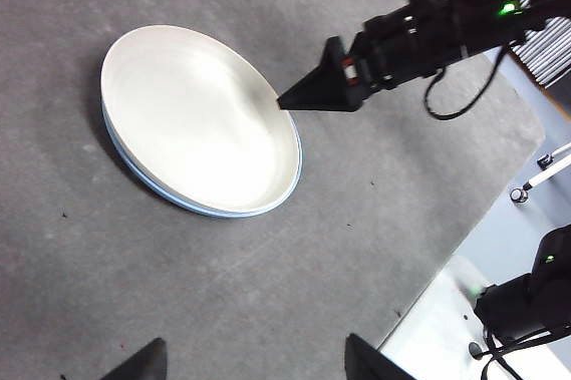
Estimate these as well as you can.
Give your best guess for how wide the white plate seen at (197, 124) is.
8.3 inches
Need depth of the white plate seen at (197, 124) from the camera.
17.9 inches
